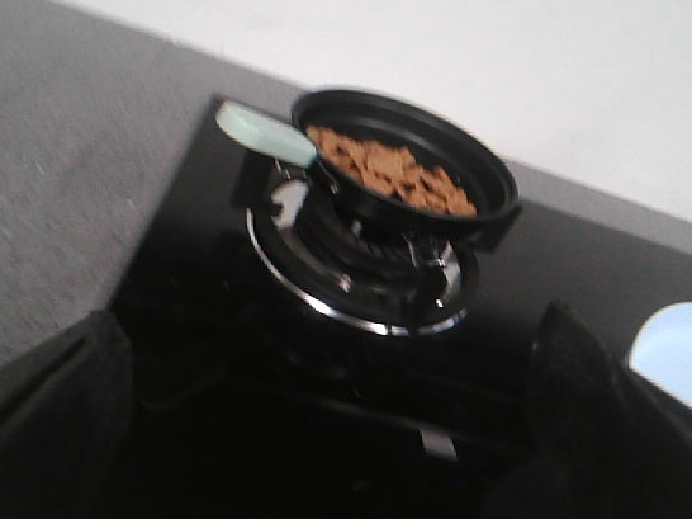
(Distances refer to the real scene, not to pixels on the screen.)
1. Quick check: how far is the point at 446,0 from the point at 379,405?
429 millimeters
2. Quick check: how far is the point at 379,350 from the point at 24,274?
205 millimeters
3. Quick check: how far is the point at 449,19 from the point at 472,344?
356 millimeters
